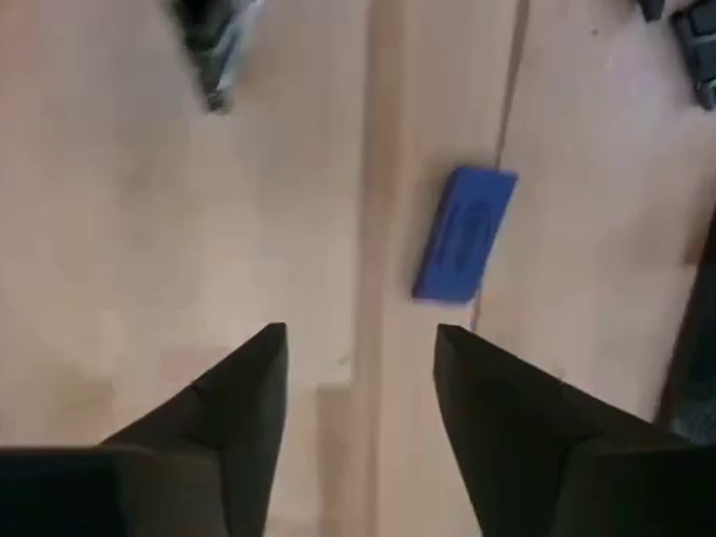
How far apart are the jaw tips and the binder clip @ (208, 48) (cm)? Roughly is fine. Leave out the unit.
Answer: 7
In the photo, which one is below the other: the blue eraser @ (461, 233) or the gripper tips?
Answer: the gripper tips
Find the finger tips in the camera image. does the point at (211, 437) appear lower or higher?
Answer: lower
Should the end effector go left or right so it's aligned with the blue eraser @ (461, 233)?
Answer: right
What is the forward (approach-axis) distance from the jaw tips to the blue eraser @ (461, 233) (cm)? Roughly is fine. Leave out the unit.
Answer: 6
